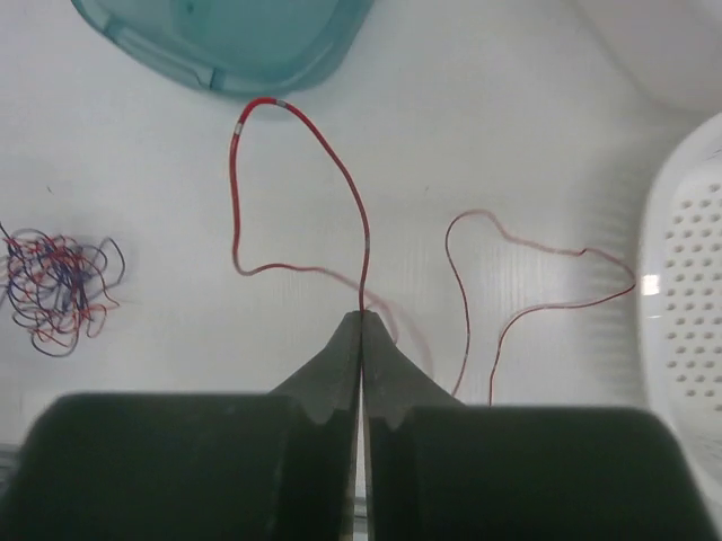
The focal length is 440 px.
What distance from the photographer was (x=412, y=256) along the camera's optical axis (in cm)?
36.6

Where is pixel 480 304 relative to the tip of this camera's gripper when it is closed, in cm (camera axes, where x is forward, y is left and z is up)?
(20.5, -9.6, -0.5)

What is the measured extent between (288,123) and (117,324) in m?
0.26

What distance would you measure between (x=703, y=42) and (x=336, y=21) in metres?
0.26

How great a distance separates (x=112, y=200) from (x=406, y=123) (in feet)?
0.96

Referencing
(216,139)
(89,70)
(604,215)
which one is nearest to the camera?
(604,215)

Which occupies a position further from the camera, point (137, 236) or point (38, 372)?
point (38, 372)

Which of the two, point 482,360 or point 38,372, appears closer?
point 482,360

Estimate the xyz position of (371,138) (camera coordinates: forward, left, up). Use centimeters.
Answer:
(37.1, -0.8, 11.7)

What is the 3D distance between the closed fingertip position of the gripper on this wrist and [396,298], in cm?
22.2

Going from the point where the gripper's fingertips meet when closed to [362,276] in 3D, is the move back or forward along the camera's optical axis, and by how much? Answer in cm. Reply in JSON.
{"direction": "forward", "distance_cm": 22.6}

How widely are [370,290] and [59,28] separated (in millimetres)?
412

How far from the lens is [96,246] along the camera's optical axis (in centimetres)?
43.4

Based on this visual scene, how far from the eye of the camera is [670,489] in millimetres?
30

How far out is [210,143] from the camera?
0.40 meters

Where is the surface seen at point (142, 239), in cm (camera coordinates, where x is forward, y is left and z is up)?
(42.2, 21.2, 3.6)

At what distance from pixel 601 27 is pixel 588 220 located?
0.477ft

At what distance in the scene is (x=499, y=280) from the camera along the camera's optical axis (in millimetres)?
351

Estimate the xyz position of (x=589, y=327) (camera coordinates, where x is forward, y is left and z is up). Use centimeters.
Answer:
(33.6, -17.5, -3.9)

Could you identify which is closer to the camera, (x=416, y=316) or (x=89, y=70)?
(x=416, y=316)

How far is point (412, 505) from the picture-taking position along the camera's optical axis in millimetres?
35

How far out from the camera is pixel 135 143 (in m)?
0.42

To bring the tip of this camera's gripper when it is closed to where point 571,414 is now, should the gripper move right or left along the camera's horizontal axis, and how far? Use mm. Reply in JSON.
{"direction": "right", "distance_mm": 17}

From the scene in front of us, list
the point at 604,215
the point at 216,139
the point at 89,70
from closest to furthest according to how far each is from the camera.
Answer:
the point at 604,215 < the point at 216,139 < the point at 89,70

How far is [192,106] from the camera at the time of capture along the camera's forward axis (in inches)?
16.06

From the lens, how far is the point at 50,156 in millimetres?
444
